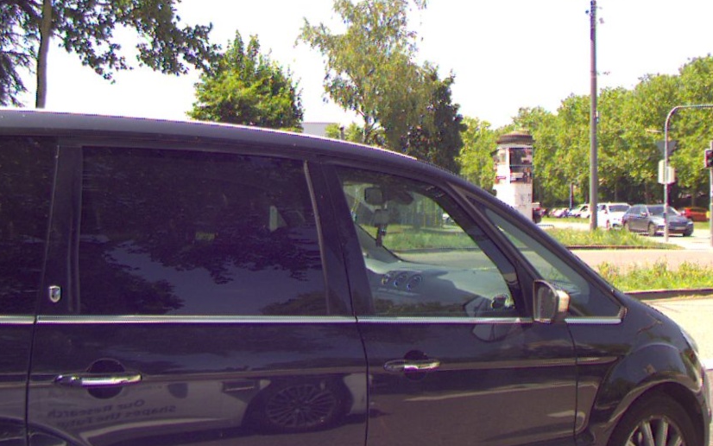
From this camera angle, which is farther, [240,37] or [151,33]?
[240,37]

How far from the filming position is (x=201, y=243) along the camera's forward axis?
261 centimetres

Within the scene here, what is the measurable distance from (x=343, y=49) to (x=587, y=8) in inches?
437

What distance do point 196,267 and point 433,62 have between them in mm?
43300

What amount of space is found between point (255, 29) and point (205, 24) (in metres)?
17.5

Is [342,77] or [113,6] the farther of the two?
[342,77]

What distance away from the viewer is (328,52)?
3818 centimetres

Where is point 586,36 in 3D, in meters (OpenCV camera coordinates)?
(10.21, -8.10, 39.06)

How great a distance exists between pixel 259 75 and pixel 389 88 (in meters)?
7.48

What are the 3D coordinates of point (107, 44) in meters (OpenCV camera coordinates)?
(-5.77, -3.93, 18.96)

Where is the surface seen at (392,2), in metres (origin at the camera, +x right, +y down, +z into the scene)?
(1.55, -9.85, 39.30)

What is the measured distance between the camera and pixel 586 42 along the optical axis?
39.2m

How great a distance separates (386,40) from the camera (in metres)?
39.7

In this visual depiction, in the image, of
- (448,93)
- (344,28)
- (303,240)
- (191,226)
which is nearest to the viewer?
(191,226)

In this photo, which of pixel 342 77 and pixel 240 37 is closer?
pixel 240 37

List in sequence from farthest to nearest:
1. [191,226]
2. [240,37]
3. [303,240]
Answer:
[240,37]
[303,240]
[191,226]

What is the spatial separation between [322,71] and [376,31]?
317 centimetres

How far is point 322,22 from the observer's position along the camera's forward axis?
40898 mm

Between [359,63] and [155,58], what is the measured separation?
2073 cm

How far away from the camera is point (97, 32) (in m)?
18.0

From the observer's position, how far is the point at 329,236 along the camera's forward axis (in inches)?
182

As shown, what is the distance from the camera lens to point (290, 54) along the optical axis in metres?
41.3

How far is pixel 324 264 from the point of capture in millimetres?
4637
